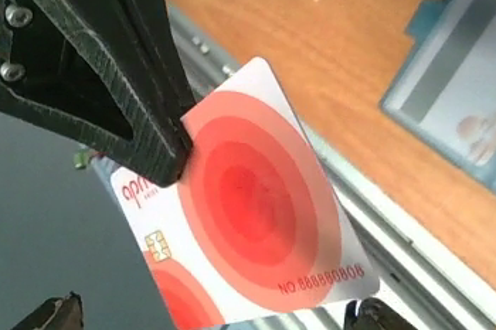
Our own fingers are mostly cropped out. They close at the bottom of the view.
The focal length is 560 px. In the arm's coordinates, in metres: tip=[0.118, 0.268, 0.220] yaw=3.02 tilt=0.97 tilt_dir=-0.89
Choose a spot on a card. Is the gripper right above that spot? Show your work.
Card: at (250, 238)
Going straight down, the gripper lands at: (336, 302)
Offset right in the picture ≈ -0.022 m
Offset up in the picture ≈ 0.012 m
Picture right, in the arm's axes = (cos(yaw), sin(yaw)) = (cos(3.02), sin(3.02)) = (-0.993, 0.121)
Picture up, in the arm's axes = (-sin(yaw), cos(yaw)) = (-0.121, -0.993)
Move = offset right × picture right + offset up × picture up = -0.022 × (-0.993, 0.121) + 0.012 × (-0.121, -0.993) = (0.020, -0.015) m
Target = tip + move = (0.118, 0.268) + (0.020, -0.015) = (0.138, 0.253) m
Distance to move = √(0.020² + (-0.015)²) = 0.025 m
Lined up (within 0.02 m)? 0.025 ≥ 0.02, so no
